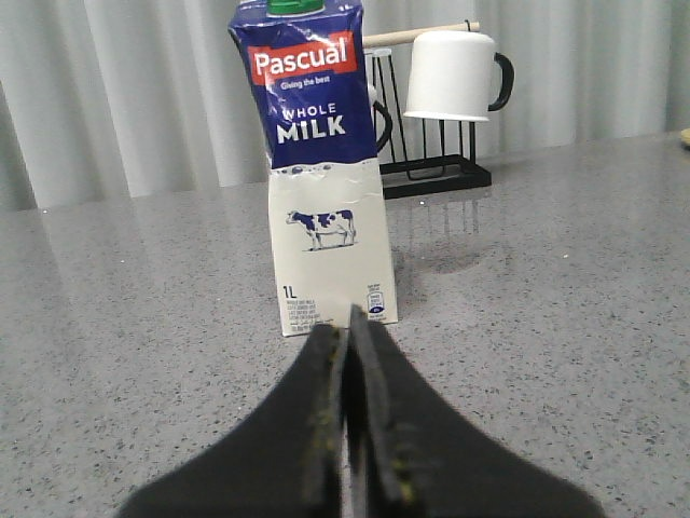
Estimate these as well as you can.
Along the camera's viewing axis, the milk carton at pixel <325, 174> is 295 mm out.
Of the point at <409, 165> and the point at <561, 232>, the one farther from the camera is the point at <409, 165>.
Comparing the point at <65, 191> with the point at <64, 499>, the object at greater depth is the point at <65, 191>.
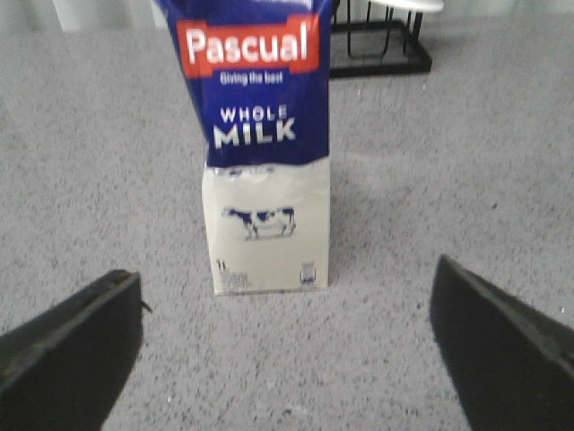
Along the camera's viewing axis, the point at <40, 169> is 395 mm out.
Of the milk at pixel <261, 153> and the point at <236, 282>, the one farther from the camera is the point at <236, 282>.
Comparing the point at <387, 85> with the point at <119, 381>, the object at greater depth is the point at <387, 85>.
